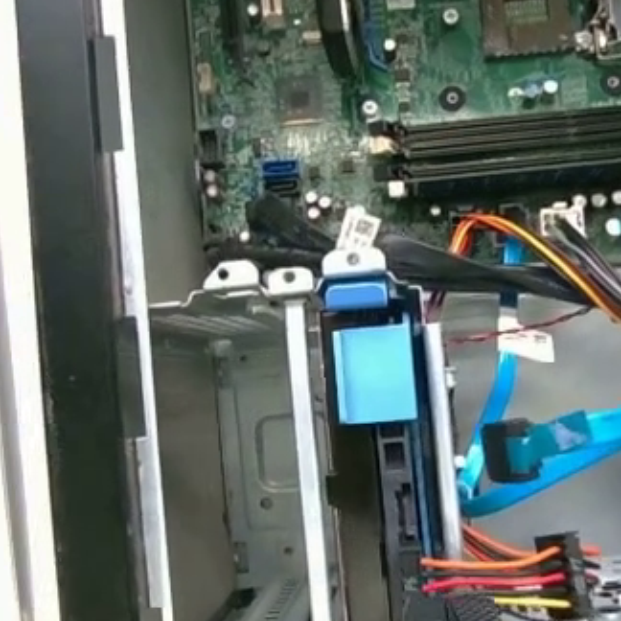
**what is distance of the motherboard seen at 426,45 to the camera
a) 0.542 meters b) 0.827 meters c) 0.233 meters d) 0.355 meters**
d

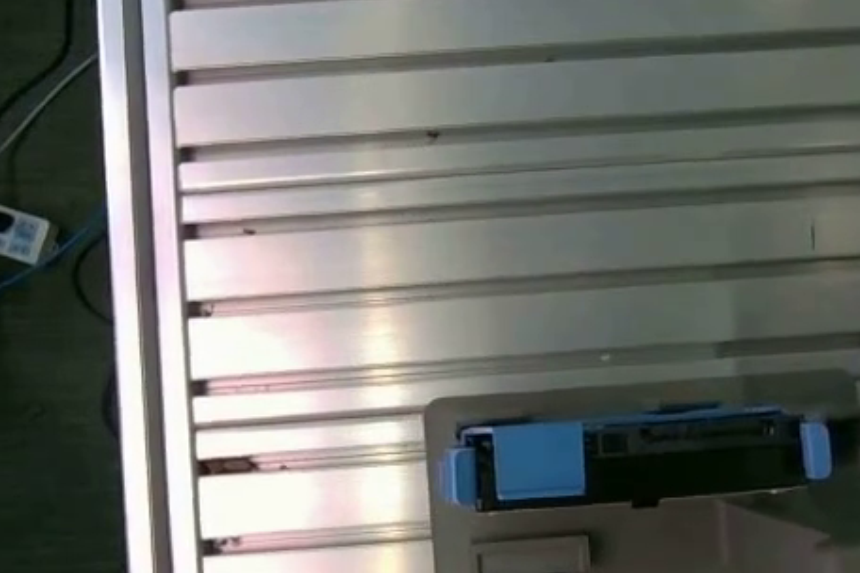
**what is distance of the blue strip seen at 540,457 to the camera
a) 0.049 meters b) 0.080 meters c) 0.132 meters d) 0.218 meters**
d

